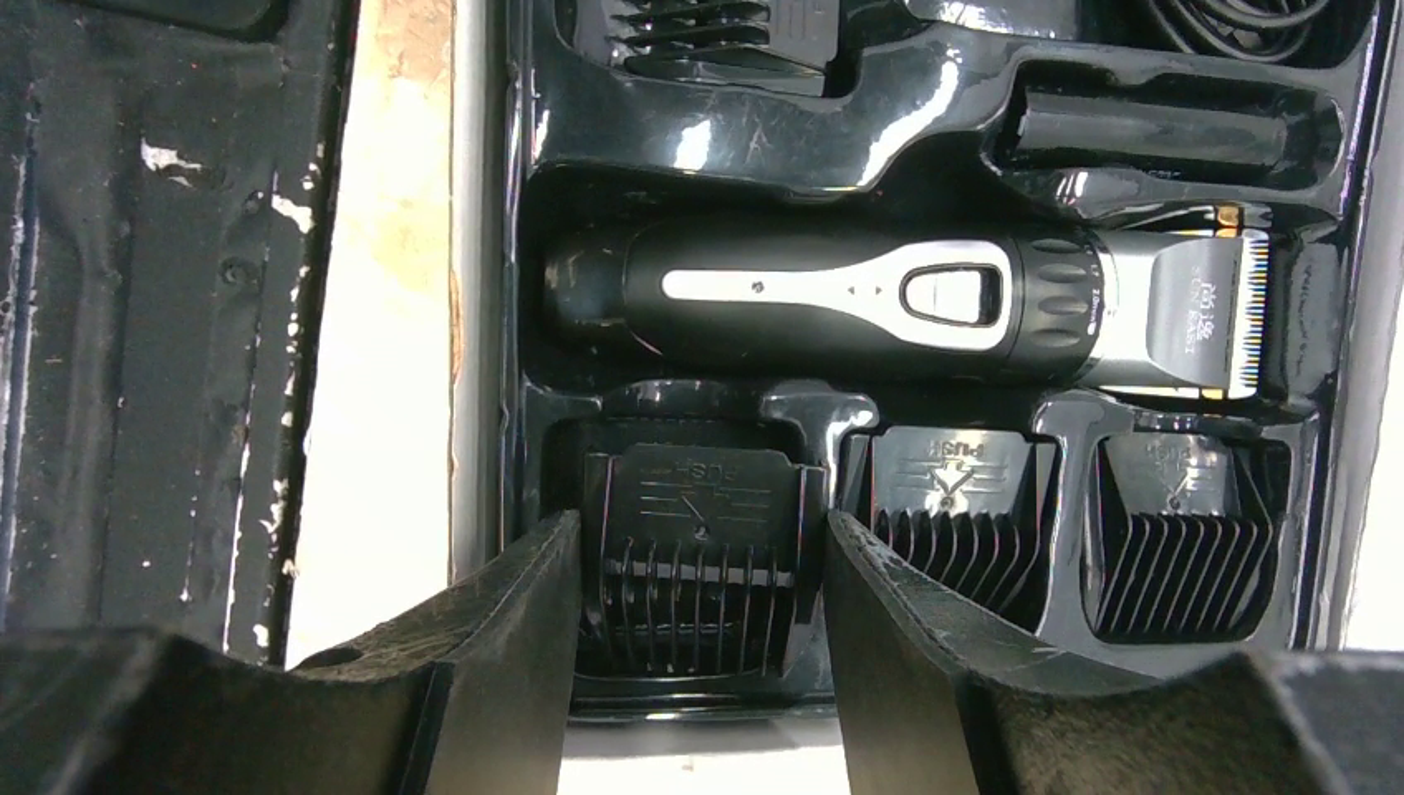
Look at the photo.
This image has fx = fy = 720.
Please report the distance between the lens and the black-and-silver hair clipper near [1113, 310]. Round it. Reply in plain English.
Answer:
Roughly 16 cm from the viewpoint.
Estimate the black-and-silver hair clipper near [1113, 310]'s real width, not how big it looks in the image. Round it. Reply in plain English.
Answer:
Just about 3 cm.
